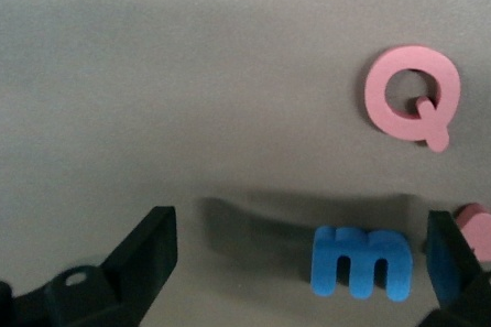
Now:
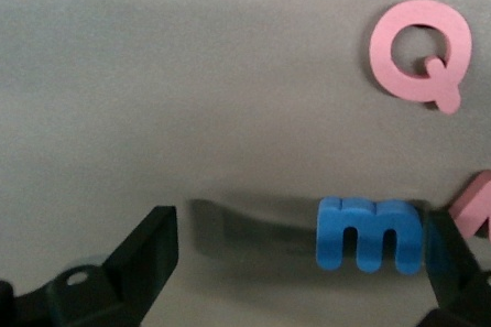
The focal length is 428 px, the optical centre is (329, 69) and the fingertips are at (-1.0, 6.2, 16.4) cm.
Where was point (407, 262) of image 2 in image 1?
[397, 290]
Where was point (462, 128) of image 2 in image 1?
[451, 164]
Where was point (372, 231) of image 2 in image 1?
[365, 260]
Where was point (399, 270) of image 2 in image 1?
[389, 297]
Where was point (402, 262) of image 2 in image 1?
[392, 290]
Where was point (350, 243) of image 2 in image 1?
[343, 272]
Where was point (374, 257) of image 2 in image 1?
[366, 284]
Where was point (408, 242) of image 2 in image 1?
[399, 271]
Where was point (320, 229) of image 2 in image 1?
[316, 256]
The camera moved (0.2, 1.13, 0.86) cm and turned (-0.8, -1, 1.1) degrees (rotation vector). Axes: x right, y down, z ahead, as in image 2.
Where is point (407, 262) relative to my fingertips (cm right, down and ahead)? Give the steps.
Match in image 1: (397, 290)
Lens distortion: small
Without the rotation = (397, 290) rotated by (0.8, 1, -1.1) degrees = (408, 282)
Parallax in y = 282 - 262 = 20 px
Pixels from centre = 282 - 69 = 213 px
Depth = (focal length * move down - pixels from centre * move ahead) / parallax = (428 * 1.13 - 213 * 0.86) / 20 = (483.64 - 183.18) / 20 = 300.46 / 20 = 15.0 cm
Right of the camera = (x - centre x) * depth / focal length = (407 - 329) * 15.0 / 428 = 2.7 cm
Down from the camera = (y - centre y) * depth / focal length = (262 - 69) * 15.0 / 428 = 6.8 cm
Offset = (right, down, depth) - fingertips = (2.7, 6.8, 15.0) - (-1.0, 6.2, 16.4) = (3.7, 0.6, -1.4) cm
Between the fingers? maybe
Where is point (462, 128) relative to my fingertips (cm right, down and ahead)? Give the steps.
Match in image 1: (451, 164)
Lens distortion: small
Without the rotation = (451, 164) rotated by (0.8, 1, -1.1) degrees = (460, 156)
Parallax in y = 156 - 128 = 28 px
Pixels from centre = 156 - 69 = 87 px
Depth = (focal length * move down - pixels from centre * move ahead) / parallax = (428 * 1.13 - 87 * 0.86) / 28 = (483.64 - 74.82) / 28 = 408.82 / 28 = 14.6 cm
Right of the camera = (x - centre x) * depth / focal length = (462 - 329) * 14.6 / 428 = 4.5 cm
Down from the camera = (y - centre y) * depth / focal length = (128 - 69) * 14.6 / 428 = 2.0 cm
Offset = (right, down, depth) - fingertips = (4.5, 2.0, 14.6) - (-1.0, 6.2, 16.4) = (5.5, -4.2, -1.8) cm
Between the fingers? no
